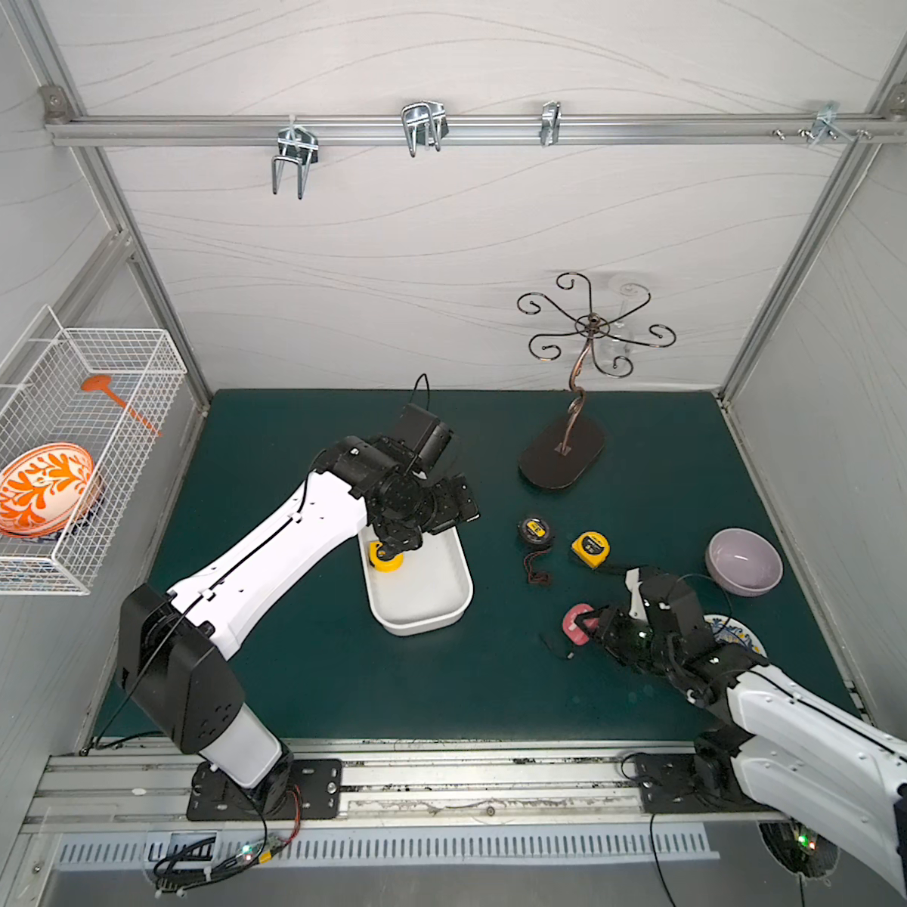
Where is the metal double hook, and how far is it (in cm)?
(297, 143), 79.6 cm
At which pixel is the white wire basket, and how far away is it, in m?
(25, 491), 0.639 m
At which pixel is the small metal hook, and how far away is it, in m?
(550, 126), 0.795 m
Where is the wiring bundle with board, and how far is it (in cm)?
(166, 880), 68.6 cm
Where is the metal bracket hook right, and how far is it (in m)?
(826, 122), 0.783 m
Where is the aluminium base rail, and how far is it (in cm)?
(81, 787), 76.1 cm
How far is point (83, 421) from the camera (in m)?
0.756
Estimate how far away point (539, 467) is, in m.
1.095
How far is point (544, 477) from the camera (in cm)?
108.3
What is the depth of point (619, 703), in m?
0.824
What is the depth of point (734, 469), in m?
1.122
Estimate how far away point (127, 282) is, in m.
0.987
